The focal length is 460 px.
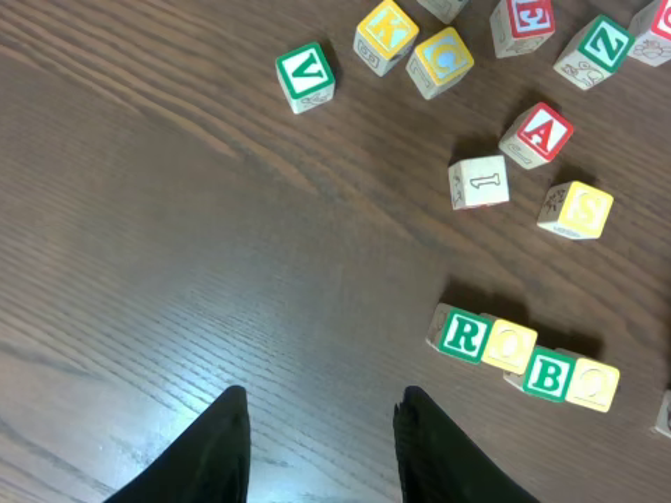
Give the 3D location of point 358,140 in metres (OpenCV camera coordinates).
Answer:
(0.016, -0.079, 0.323)

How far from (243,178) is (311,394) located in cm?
16.0

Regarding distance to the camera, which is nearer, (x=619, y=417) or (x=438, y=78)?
(x=438, y=78)

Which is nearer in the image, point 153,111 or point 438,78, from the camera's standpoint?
point 438,78

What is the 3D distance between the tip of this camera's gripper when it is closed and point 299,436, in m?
0.247

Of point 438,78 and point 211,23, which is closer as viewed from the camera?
point 438,78

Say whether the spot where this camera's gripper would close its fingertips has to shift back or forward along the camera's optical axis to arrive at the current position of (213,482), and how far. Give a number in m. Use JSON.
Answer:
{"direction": "back", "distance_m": 0.029}

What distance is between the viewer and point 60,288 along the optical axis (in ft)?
1.025

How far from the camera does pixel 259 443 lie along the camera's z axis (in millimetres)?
319

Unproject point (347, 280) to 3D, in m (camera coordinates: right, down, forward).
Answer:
(0.008, 0.020, 0.322)

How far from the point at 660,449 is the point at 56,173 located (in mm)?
476

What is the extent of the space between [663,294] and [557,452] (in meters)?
0.138

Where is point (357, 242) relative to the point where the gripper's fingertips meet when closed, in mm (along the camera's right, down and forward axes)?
(19, -40, 228)

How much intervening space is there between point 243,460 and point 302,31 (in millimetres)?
303

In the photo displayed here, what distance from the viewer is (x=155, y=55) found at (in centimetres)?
31.6

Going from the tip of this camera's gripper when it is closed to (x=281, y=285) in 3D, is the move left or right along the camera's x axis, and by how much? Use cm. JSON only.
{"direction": "left", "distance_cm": 3.4}

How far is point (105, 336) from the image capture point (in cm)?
31.4

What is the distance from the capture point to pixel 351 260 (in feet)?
1.058

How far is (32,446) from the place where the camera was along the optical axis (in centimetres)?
31.1

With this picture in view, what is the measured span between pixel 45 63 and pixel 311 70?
19.2cm

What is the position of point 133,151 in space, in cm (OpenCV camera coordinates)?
(-14.3, -7.1, 31.5)

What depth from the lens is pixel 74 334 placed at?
0.313 m

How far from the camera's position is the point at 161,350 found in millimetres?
316

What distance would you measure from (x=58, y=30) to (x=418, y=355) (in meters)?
0.345

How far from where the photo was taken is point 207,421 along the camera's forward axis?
0.250 feet
